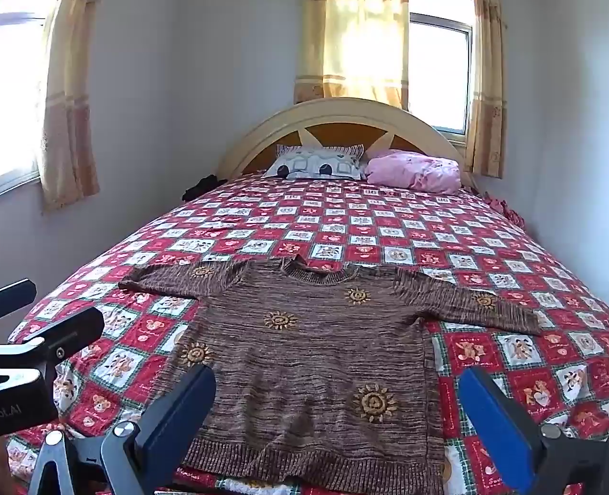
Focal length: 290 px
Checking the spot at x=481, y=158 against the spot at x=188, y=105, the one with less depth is the spot at x=481, y=158.
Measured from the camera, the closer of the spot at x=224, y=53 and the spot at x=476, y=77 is the spot at x=476, y=77.
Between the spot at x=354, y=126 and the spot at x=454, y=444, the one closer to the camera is the spot at x=454, y=444.
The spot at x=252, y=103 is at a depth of 2.0 meters.
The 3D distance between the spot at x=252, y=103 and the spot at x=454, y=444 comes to 2.3 meters.
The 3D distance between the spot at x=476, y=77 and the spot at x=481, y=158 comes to 0.6 meters.
